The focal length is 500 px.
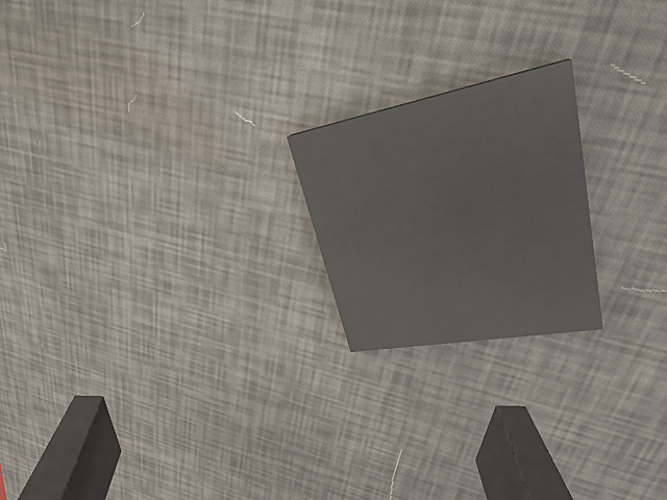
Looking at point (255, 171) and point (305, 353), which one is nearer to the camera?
point (255, 171)

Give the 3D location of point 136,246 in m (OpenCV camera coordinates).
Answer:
(-0.075, -0.001, 0.187)

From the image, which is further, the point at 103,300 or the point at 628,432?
the point at 103,300

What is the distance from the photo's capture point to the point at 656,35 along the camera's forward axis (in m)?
0.128

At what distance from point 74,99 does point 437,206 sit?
0.419ft

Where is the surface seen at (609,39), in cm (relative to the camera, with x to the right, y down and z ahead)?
(6.8, -5.2, 13.0)

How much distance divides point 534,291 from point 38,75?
178mm

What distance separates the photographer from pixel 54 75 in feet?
0.546

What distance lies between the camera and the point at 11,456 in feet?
0.850

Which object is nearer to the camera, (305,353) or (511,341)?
(511,341)

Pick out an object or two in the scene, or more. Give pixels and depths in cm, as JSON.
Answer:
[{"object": "tile", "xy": [456, 215], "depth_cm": 15.1}]

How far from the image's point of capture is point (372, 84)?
146 mm

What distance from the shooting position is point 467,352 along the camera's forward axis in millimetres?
173

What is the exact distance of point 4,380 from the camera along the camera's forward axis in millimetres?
236

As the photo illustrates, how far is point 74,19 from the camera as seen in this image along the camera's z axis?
0.515 ft

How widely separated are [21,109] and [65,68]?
27 mm

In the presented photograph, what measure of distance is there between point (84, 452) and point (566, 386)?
0.146 metres

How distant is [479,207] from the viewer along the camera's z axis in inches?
5.84
